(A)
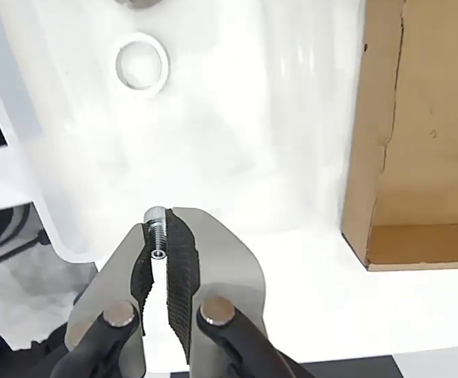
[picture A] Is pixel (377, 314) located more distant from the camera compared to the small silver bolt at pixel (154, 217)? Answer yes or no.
Yes.

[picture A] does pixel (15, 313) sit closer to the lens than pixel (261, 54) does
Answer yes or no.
No.

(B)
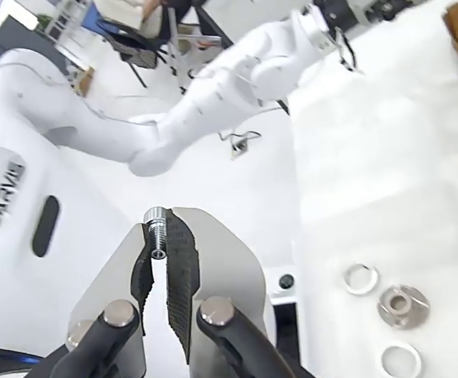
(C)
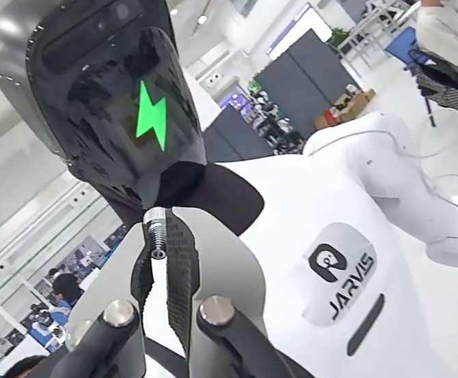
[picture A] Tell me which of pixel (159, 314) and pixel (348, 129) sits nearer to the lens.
Pixel (348, 129).

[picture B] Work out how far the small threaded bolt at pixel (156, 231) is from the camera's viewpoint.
12 centimetres.

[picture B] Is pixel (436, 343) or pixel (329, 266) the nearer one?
Pixel (436, 343).

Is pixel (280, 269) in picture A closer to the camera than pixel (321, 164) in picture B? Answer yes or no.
Yes.

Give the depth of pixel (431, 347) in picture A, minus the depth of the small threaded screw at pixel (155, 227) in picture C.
27 centimetres.

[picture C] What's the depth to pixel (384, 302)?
32 centimetres.

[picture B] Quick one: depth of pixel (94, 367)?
7 centimetres.

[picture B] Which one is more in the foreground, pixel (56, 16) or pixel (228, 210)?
Pixel (228, 210).

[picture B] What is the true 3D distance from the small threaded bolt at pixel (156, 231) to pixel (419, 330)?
41 centimetres.

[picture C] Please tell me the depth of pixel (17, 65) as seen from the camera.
23 centimetres.

